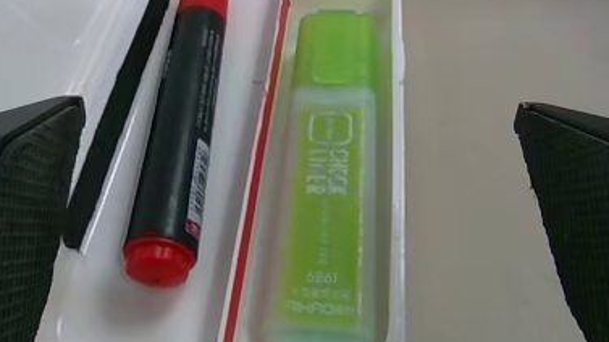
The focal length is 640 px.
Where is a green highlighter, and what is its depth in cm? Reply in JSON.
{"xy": [328, 178], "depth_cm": 17.5}
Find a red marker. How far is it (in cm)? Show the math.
Pixel: (178, 126)
Edges: (153, 117), (210, 130)
Apparent span = √((210 − 153)² + (130 − 117)²) = 58 px
True span ≈ 1.7 cm
Depth = focal length × true span / apparent span = 640 × 1.7 / 58 = 18.8 cm
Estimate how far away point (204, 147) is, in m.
0.186
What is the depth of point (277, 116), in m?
0.203
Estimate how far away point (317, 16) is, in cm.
21.3
